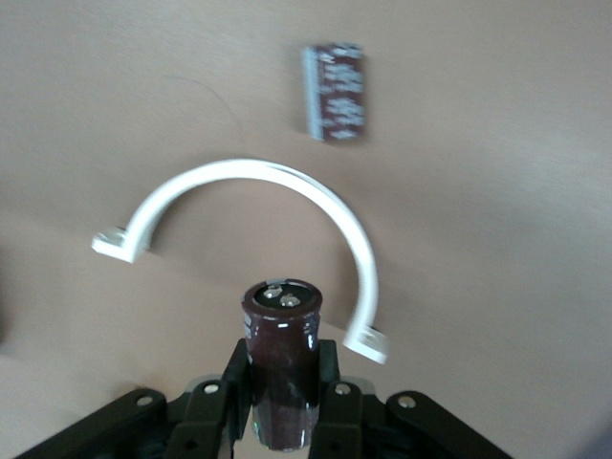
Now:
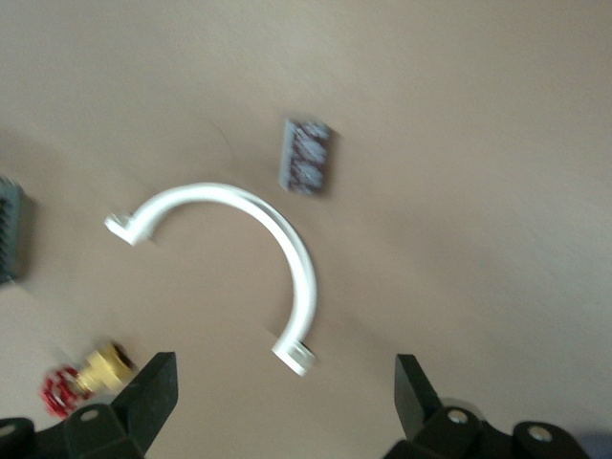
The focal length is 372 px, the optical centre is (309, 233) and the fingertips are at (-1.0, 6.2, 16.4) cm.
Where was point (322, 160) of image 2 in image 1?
[359, 87]
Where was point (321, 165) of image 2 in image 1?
[359, 95]
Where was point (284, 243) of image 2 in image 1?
[331, 210]
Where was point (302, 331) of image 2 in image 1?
[370, 314]
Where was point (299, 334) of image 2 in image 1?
[367, 318]
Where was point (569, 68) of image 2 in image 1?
out of view
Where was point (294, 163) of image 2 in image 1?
[326, 101]
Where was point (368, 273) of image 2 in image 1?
[434, 222]
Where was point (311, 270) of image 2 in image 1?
[365, 238]
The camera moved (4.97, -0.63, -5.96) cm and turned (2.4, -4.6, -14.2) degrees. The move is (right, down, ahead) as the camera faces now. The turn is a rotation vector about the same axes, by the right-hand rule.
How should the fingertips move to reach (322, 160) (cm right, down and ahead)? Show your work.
In image 1: (359, 87)
Lens distortion: small
Without the rotation = (359, 87) rotated by (-2.4, 4.6, 14.2) degrees = (421, 122)
Parallax in x = 421 - 322 = 99 px
Pixels from centre = 421 - 309 = 112 px
Depth = (focal length × move right - pixels from centre × move ahead) / parallax = (372 × 4.97 - 112 × (-5.96)) / 99 = (1848.84 - (-667.52)) / 99 = 2516.36 / 99 = 25.4 cm
Right of the camera = (x - centre x) × depth / focal length = (322 - 309) × 25.4 / 372 = 0.9 cm
Down from the camera = (y - centre y) × depth / focal length = (160 - 233) × 25.4 / 372 = -5.0 cm
Offset = (right, down, depth) - fingertips = (0.9, -5.0, 25.4) - (-1.0, 6.2, 16.4) = (1.9, -11.2, 9.0) cm
Is that point where the fingertips would close? no
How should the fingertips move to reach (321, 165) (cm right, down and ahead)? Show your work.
In image 1: (359, 95)
Lens distortion: small
Without the rotation = (359, 95) rotated by (-2.4, 4.6, 14.2) degrees = (419, 130)
Parallax in x = 419 - 321 = 98 px
Pixels from centre = 419 - 309 = 110 px
Depth = (focal length × move right - pixels from centre × move ahead) / parallax = (372 × 4.97 - 110 × (-5.96)) / 98 = (1848.84 - (-655.6)) / 98 = 2504.44 / 98 = 25.6 cm
Right of the camera = (x - centre x) × depth / focal length = (321 - 309) × 25.6 / 372 = 0.8 cm
Down from the camera = (y - centre y) × depth / focal length = (165 - 233) × 25.6 / 372 = -4.7 cm
Offset = (right, down, depth) - fingertips = (0.8, -4.7, 25.6) - (-1.0, 6.2, 16.4) = (1.8, -10.9, 9.2) cm
Is that point where the fingertips would close? no
